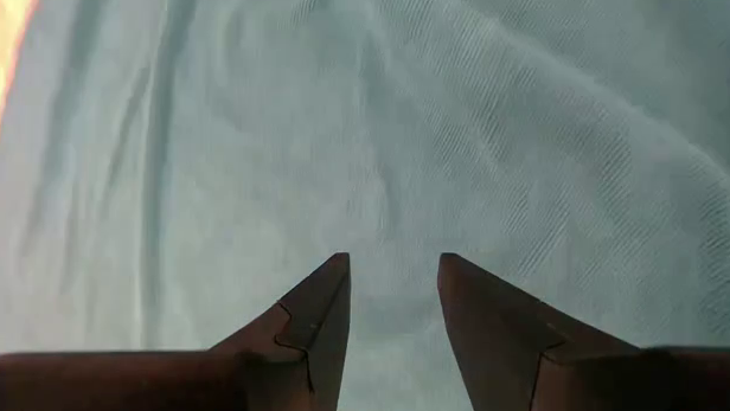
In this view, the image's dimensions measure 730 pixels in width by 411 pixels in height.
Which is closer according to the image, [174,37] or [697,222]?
[697,222]

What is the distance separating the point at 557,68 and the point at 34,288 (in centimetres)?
35.0

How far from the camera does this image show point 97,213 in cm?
23.9

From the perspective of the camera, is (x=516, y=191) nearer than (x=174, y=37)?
Yes

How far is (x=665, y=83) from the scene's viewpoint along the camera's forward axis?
0.388ft

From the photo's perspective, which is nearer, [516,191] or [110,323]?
[516,191]

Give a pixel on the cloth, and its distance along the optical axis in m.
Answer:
(394, 276), 0.157 m

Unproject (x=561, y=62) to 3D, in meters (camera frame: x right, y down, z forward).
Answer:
(0.067, -0.049, 0.130)

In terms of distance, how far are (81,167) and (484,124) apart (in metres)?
0.249

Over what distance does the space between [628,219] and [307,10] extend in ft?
0.498

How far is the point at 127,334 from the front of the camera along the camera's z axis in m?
0.230

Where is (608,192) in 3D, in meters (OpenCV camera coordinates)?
(0.081, -0.004, 0.126)

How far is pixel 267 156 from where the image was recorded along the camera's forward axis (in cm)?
18.1

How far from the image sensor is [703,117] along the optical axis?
0.377 ft

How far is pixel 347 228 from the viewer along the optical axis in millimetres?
164

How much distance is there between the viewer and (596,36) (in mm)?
126

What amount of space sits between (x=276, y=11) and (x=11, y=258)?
280mm

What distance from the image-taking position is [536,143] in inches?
5.28
